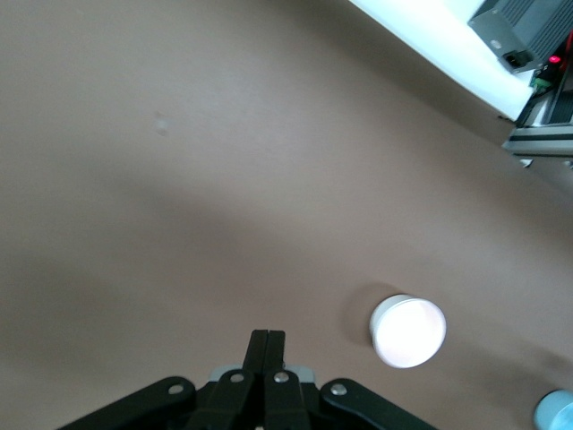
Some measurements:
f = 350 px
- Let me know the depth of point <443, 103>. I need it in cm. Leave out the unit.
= 53.7
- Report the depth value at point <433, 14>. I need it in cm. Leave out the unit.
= 50.1
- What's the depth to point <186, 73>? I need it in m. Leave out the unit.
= 0.467
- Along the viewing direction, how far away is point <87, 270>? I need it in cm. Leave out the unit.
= 50.2
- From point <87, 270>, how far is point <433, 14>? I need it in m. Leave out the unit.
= 0.627
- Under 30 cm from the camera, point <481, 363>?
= No
